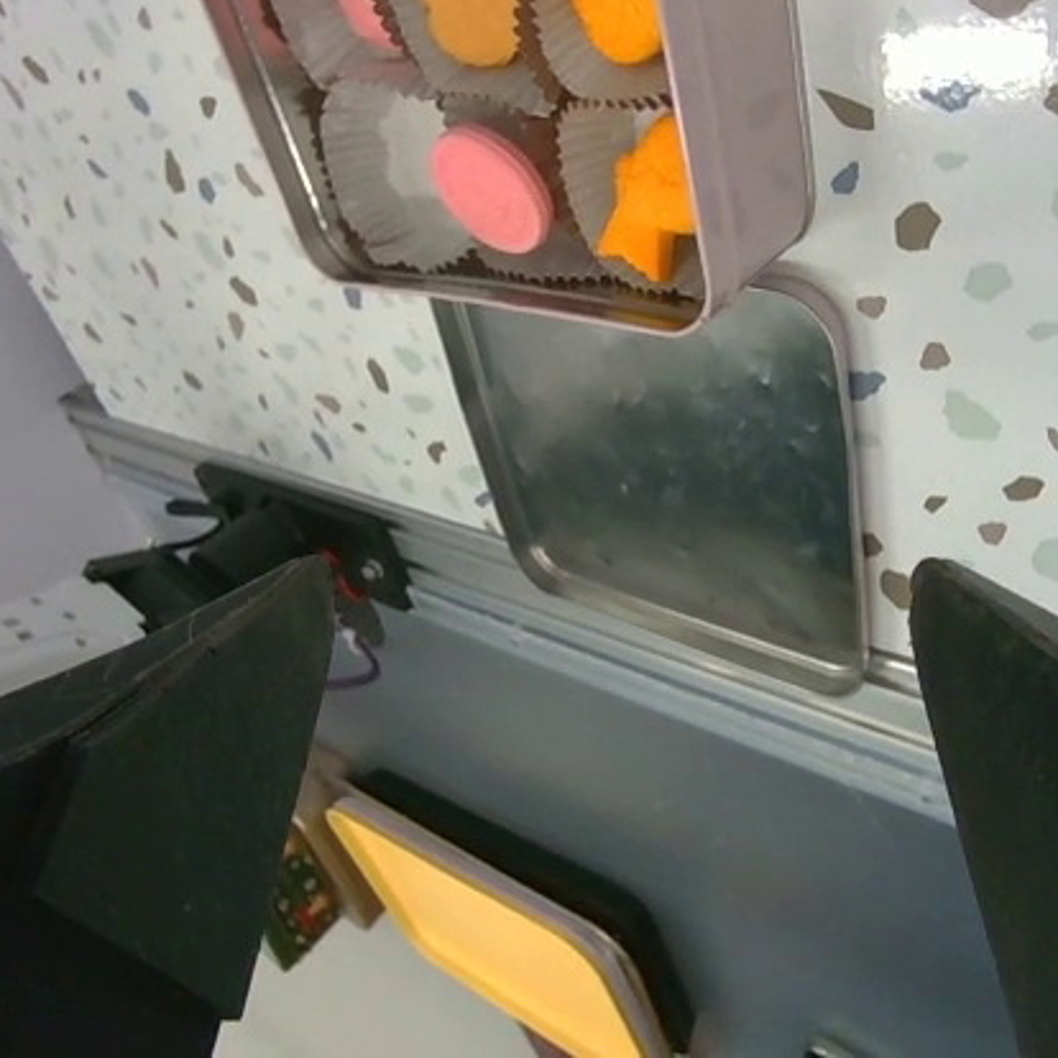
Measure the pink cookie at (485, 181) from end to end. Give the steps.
True size ~ 4.3 cm
Opposite edges: (442, 138), (543, 239)
Size in pixels = sqrt((543 - 442)**2 + (239 - 138)**2) = 143 px
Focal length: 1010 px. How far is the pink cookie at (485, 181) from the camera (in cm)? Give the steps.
Depth = focal length * true size / size in pixels = 1010 * 4.3 / 143 = 30.4 cm
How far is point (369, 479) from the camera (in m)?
0.57
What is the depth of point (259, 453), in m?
0.65
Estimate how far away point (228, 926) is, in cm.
11.1
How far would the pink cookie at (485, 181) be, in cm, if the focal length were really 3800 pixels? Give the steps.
Depth = focal length * true size / size in pixels = 3800 * 4.3 / 143 = 114.3 cm
